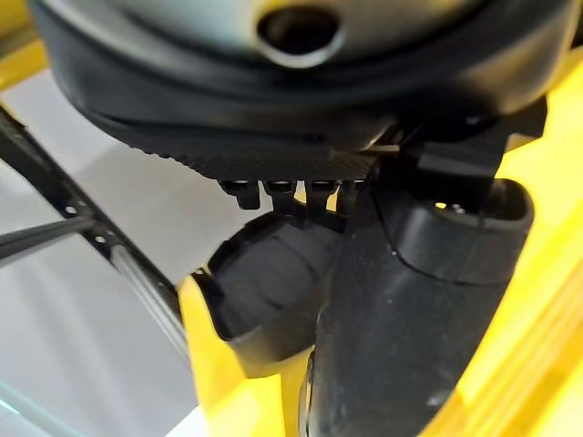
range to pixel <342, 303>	0.08 m
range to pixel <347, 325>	0.08 m
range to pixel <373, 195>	0.07 m
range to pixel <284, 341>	0.17 m
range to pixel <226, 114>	0.06 m
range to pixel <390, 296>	0.07 m
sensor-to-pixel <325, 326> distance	0.09 m
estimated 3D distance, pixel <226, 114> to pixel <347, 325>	0.06 m
